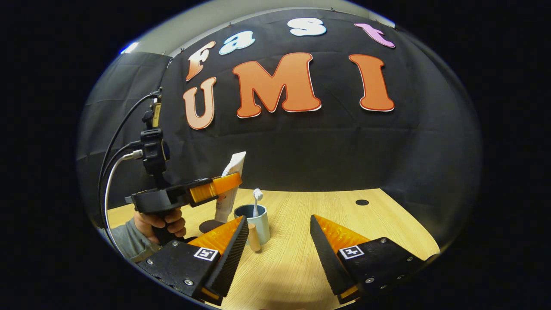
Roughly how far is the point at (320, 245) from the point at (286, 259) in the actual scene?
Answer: It's about 194 millimetres.
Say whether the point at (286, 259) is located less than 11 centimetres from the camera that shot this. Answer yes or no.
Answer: No.
